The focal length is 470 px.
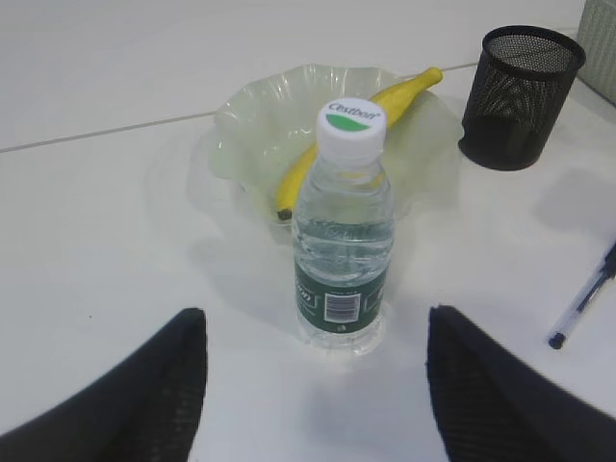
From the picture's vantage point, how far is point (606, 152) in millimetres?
467

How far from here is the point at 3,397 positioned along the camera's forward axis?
1.007 ft

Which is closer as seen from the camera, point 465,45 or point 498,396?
point 498,396

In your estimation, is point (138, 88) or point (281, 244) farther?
point (138, 88)

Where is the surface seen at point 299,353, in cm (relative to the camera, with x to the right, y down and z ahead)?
(-0.6, 9.5, 32.6)

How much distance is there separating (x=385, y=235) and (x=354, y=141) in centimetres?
6.8

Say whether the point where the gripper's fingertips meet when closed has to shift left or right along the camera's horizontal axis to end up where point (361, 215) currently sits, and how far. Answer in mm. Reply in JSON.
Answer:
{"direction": "right", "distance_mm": 25}

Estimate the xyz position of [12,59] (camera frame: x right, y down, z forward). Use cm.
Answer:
(-36.6, -19.3, 59.1)

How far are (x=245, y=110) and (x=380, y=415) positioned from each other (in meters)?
0.282

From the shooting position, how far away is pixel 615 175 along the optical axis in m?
0.445

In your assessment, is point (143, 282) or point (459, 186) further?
point (459, 186)

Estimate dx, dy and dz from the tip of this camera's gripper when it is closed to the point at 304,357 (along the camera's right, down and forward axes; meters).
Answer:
(-0.005, 0.066, 0.204)

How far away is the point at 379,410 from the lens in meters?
0.300

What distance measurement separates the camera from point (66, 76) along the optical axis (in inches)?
22.20

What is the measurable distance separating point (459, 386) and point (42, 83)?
598mm

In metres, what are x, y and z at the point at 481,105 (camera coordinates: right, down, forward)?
(0.154, -0.098, 0.424)

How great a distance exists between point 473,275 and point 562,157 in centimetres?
18.2

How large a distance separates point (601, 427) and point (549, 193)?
0.404 m

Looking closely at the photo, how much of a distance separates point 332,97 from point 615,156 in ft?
0.921

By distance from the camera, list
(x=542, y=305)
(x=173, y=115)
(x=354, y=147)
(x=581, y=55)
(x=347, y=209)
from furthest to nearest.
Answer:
(x=173, y=115) → (x=581, y=55) → (x=542, y=305) → (x=347, y=209) → (x=354, y=147)

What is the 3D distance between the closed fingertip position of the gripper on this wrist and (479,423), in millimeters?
44

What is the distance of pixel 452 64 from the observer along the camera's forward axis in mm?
578

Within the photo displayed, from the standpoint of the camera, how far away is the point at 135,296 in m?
0.358

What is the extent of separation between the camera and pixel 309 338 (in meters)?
0.328

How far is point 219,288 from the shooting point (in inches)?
14.28

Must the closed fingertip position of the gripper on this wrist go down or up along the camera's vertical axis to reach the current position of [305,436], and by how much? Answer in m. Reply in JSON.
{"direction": "down", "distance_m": 0.103}

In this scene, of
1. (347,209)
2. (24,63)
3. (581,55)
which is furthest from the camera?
(24,63)
